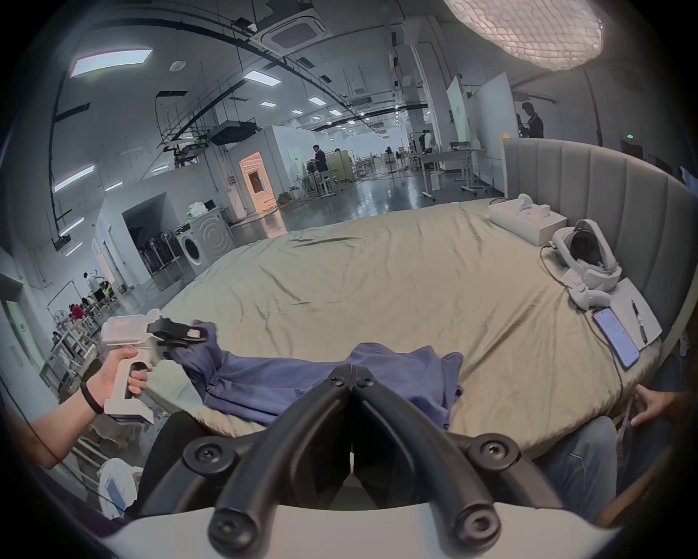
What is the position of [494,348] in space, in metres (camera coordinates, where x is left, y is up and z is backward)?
(-0.279, -0.132, -0.321)

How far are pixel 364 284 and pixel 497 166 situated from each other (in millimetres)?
3458

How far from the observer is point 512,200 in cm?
72.6

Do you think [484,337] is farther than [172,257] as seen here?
No

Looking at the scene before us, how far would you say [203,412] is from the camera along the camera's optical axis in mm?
333

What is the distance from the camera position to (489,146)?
2477 millimetres

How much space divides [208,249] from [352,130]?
6205 millimetres

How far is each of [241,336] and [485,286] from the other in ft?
2.267

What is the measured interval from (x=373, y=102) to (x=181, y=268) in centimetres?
785.8

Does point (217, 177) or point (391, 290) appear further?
point (217, 177)

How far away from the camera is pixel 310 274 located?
29.81 inches

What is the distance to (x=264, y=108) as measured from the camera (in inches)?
209.53

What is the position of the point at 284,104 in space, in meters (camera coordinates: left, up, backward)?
(2.294, 6.225, -5.389)

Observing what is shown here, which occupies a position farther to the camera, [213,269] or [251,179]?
[251,179]

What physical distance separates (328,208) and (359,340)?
4264mm

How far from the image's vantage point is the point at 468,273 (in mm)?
533

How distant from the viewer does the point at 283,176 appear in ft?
20.822

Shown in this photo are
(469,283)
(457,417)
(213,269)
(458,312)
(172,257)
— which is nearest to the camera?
(457,417)

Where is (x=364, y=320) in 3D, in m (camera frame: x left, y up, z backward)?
(-0.037, -0.098, -0.488)

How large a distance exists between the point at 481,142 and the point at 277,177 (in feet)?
20.471

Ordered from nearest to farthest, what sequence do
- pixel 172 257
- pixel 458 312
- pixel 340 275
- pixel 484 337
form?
pixel 484 337 < pixel 458 312 < pixel 340 275 < pixel 172 257

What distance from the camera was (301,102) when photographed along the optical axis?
544.3cm

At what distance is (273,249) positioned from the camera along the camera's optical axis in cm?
116.7
